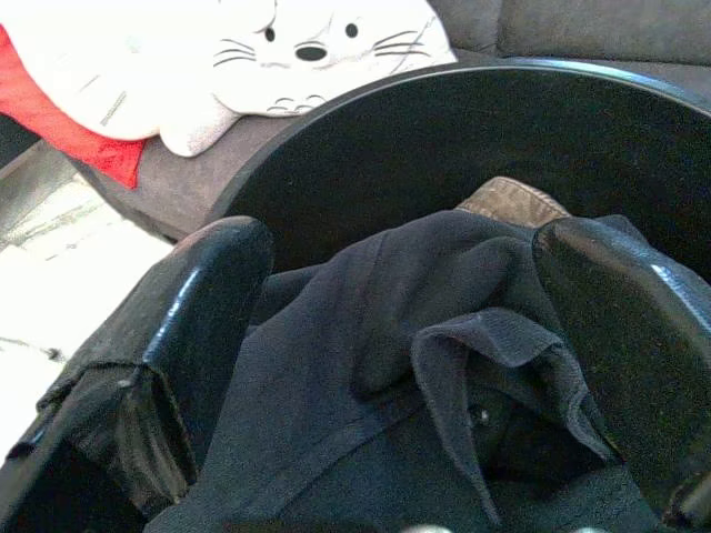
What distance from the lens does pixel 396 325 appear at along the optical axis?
0.152 metres

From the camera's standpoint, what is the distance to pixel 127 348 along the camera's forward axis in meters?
0.061

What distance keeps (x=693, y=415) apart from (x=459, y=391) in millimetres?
76

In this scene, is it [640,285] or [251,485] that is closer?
[640,285]

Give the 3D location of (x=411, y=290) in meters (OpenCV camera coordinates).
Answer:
(0.021, 0.011, 0.160)

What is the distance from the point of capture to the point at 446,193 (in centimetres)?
34.6

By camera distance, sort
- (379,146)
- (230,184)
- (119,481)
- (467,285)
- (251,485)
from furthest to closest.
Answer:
1. (379,146)
2. (230,184)
3. (467,285)
4. (251,485)
5. (119,481)

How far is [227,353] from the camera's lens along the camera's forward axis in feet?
0.254

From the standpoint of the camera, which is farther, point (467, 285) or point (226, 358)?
point (467, 285)

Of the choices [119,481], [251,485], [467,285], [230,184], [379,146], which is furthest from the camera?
[379,146]

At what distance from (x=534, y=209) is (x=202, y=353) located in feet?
0.962

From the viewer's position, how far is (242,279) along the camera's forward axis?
0.280 feet

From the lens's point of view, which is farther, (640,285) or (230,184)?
(230,184)

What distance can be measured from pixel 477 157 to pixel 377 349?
222 millimetres

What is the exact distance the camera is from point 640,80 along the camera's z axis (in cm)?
25.7

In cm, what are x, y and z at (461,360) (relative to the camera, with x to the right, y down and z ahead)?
(3.3, 3.0, 13.7)

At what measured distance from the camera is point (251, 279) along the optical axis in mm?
90

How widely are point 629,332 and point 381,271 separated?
101 mm

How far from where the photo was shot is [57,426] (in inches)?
2.19

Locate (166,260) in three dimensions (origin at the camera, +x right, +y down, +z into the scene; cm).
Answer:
(-3.2, 0.0, 7.8)

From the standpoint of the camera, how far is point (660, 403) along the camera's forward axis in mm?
68

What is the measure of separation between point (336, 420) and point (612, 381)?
0.086 m

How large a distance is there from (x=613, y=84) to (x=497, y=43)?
2.091 feet
